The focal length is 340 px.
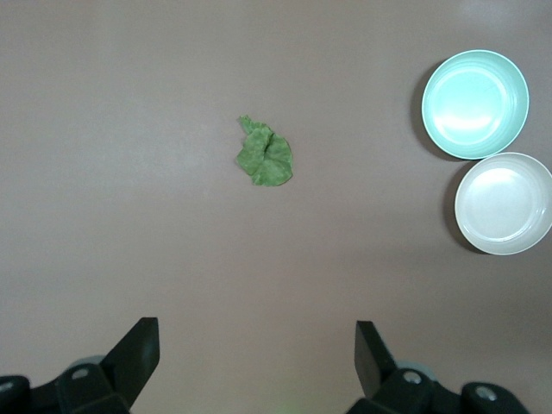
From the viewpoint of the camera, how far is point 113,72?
63.8 centimetres

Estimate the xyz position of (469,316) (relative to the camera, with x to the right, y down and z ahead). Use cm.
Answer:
(39.4, 21.7, 68.4)

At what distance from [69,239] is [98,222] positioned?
71mm

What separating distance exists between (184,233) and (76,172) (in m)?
0.24

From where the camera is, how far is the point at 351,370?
698 millimetres

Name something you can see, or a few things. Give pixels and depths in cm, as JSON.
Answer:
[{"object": "empty mint green plate", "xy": [475, 103], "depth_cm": 63.5}, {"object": "empty beige-pink plate", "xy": [503, 202], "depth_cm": 64.9}, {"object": "dark green lettuce", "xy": [266, 153], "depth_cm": 64.2}]

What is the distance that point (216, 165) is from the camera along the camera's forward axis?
2.152 ft

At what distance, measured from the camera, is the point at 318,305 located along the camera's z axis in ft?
2.24

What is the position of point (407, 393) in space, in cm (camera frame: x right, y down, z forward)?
(3.8, 5.4, 9.8)

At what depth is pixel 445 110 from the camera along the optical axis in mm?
636

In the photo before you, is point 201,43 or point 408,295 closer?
point 201,43

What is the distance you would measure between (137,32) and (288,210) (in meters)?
0.45

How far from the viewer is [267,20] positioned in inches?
24.64

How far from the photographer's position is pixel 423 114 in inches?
24.32

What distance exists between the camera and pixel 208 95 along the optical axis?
642mm

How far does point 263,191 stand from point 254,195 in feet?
0.06

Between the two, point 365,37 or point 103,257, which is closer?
point 365,37

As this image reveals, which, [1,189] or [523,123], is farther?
[1,189]
